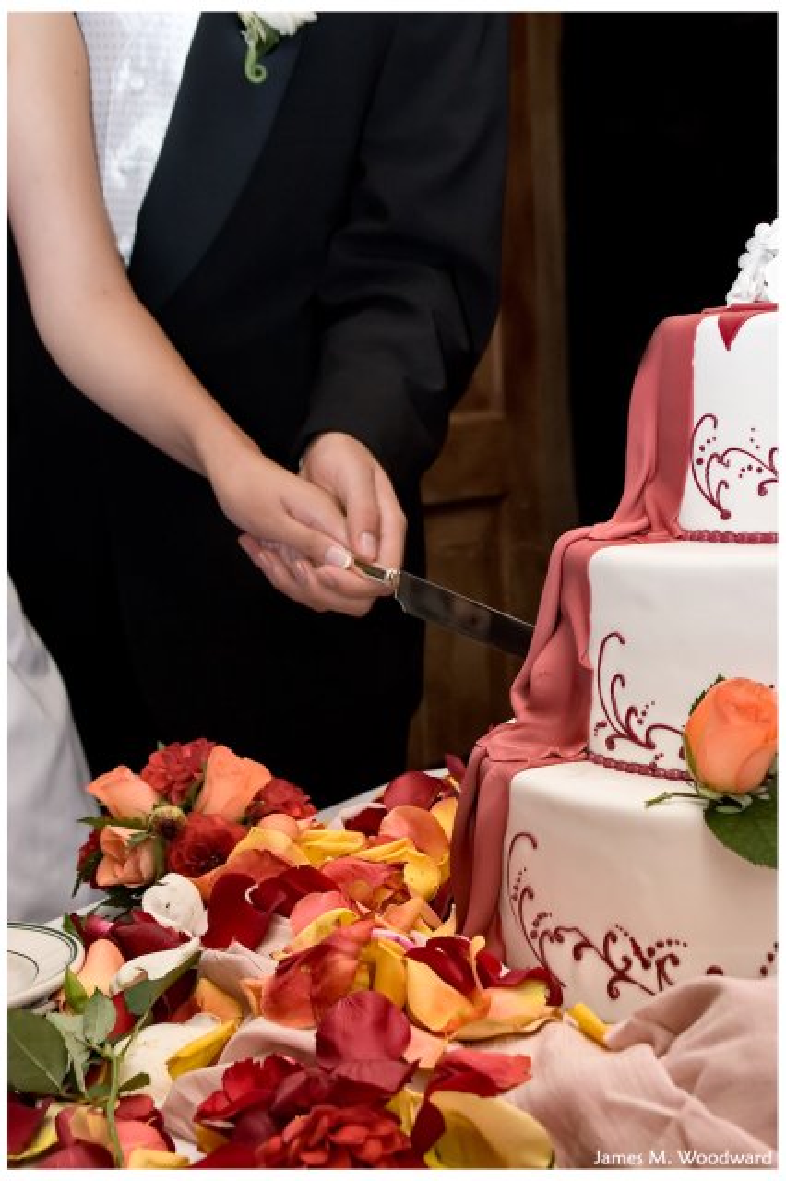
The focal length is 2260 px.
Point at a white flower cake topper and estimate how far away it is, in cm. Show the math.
Location: (759, 266)
Endpoints: (748, 301), (775, 218)
Size in pixels = sqrt((775 - 748)^2 + (301 - 218)^2) = 87 px
Actual size ≈ 6.4 cm
Distance from the camera = focal length * actual size / size in pixels = 2260 * 6.4 / 87 = 166.3 cm
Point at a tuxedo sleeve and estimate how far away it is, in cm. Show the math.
Location: (417, 242)
Endpoints: (395, 482), (458, 17)
Size in pixels = sqrt((458 - 395)^2 + (482 - 17)^2) = 469 px
Actual size ≈ 48.1 cm
Distance from the camera = focal length * actual size / size in pixels = 2260 * 48.1 / 469 = 231.8 cm
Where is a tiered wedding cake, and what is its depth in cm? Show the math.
Location: (643, 687)
Endpoints: (571, 997), (759, 227)
Size in pixels = sqrt((759 - 571)^2 + (997 - 227)^2) = 793 px
Actual size ≈ 55.3 cm
Distance from the camera = focal length * actual size / size in pixels = 2260 * 55.3 / 793 = 157.6 cm
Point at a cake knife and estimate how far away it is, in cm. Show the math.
Location: (452, 609)
Endpoints: (353, 565), (528, 644)
Size in pixels = sqrt((528 - 353)^2 + (644 - 565)^2) = 192 px
Actual size ≈ 15.3 cm
Distance from the camera = focal length * actual size / size in pixels = 2260 * 15.3 / 192 = 180.1 cm
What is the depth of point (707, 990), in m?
1.391
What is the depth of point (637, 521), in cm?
165.3
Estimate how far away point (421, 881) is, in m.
1.652
